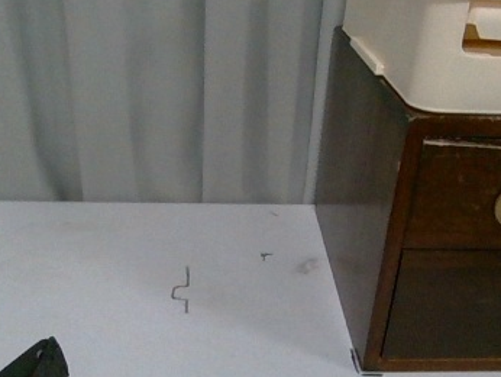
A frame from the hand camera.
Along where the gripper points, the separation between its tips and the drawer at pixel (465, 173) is 25.9 cm.
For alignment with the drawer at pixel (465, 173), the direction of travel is right.
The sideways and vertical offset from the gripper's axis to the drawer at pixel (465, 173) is 13.9 cm to the right and 8.7 cm down.
